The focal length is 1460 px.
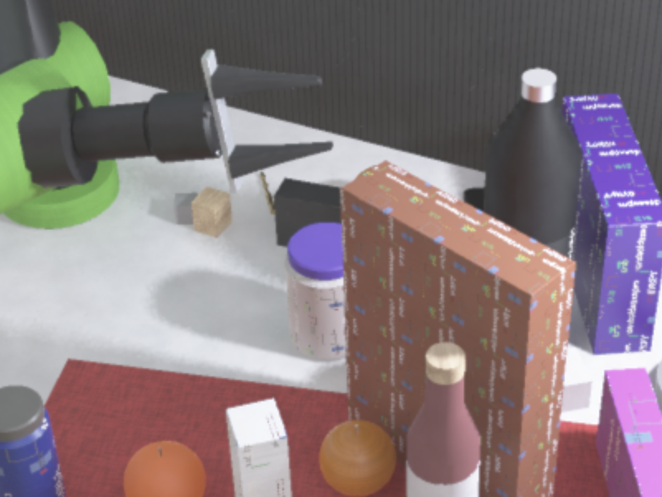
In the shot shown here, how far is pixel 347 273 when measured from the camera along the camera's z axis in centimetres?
126.7

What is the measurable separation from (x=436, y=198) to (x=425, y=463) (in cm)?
21.5

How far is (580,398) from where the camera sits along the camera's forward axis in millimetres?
1393

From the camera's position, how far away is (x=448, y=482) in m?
1.18

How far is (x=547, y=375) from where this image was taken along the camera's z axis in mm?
1182

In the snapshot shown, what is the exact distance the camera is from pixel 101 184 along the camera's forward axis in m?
1.65

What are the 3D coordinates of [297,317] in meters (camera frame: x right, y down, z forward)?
(-0.033, 0.069, 1.443)

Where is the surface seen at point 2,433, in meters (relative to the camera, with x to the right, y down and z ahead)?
(-0.276, 0.155, 1.234)

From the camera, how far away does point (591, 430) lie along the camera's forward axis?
138.1 cm

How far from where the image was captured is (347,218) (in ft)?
4.03

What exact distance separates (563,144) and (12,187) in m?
0.48

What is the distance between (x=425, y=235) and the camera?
1.16m

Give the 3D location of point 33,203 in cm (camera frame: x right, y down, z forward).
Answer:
(-32.9, -4.9, 162.9)

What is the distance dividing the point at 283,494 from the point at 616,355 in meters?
0.43

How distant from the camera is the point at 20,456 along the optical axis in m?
1.25
